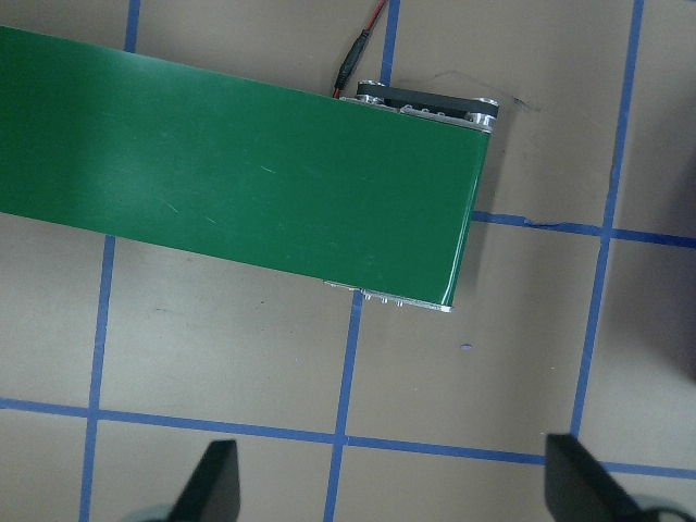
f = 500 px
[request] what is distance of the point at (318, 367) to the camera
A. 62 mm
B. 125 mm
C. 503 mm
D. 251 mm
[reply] C
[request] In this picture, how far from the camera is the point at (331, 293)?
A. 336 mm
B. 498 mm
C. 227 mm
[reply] B
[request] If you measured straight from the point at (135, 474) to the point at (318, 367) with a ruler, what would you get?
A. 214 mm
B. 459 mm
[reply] A
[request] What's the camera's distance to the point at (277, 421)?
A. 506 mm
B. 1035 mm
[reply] A
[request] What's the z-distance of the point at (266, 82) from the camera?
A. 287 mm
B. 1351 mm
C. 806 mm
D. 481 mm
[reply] D
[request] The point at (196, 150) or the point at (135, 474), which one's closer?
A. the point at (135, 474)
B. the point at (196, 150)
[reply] B
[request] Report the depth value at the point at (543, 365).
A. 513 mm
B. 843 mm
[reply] A
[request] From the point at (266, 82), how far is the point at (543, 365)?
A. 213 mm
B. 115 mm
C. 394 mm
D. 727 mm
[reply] C
